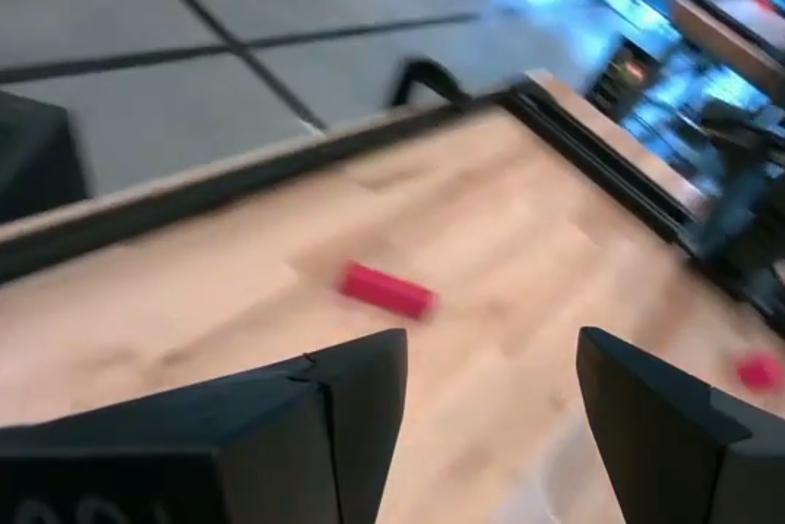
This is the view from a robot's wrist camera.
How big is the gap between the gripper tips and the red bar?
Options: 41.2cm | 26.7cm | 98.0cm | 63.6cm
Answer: 26.7cm
